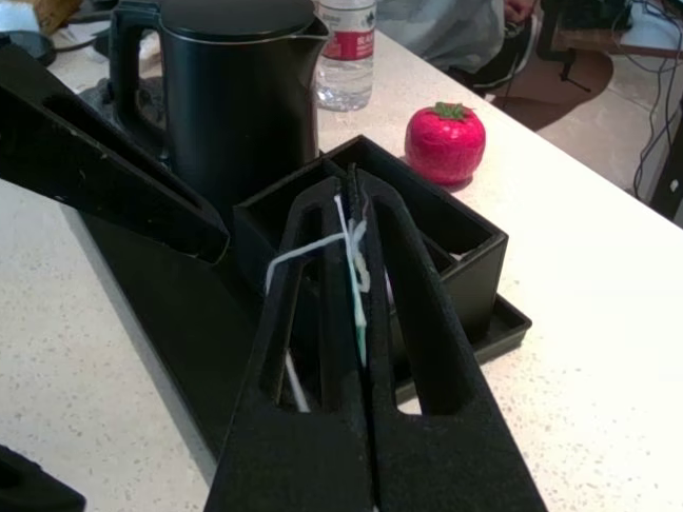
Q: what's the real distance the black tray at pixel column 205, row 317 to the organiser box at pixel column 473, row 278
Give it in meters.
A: It comes to 0.197 m.
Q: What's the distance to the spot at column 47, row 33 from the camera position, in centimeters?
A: The depth is 92.7 cm.
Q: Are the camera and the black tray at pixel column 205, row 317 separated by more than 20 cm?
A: yes
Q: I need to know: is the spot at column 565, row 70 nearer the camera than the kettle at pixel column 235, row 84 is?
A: no
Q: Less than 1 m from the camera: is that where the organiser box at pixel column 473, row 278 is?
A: yes
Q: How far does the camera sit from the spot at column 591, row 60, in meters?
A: About 1.382 m from the camera.
